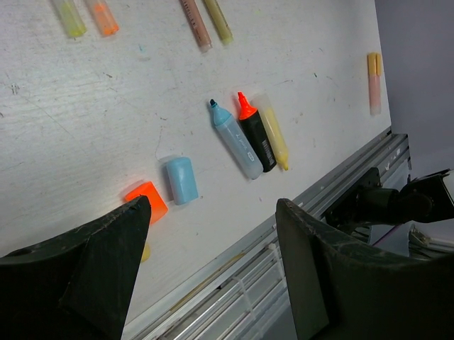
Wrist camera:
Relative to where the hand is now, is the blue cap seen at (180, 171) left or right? left
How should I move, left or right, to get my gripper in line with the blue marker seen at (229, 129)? right
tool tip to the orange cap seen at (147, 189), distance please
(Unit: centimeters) 10.3 cm
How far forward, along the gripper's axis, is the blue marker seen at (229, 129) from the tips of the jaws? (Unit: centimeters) 13.8 cm
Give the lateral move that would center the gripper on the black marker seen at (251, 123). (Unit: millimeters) right 37 mm
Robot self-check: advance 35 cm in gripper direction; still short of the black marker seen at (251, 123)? no
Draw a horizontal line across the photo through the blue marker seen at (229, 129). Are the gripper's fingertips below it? yes
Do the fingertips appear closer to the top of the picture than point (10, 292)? yes
